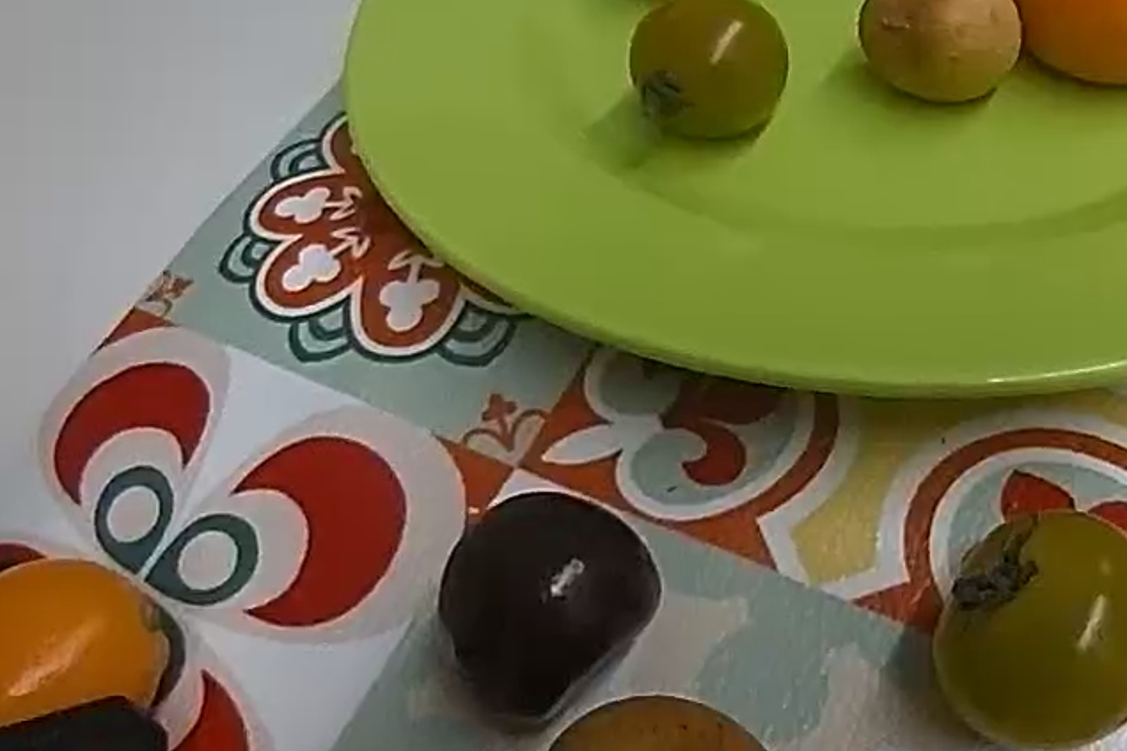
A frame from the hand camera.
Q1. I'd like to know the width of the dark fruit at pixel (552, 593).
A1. 2.8 cm.

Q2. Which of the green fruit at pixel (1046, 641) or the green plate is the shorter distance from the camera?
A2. The green fruit.

